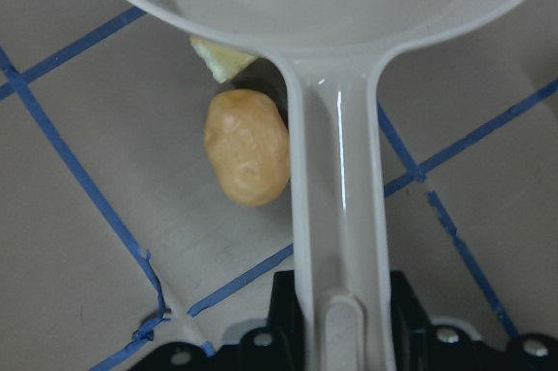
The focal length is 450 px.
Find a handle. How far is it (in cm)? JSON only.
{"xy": [338, 216], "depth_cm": 15.1}
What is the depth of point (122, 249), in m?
0.378
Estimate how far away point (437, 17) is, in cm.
21.3
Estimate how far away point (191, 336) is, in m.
0.391
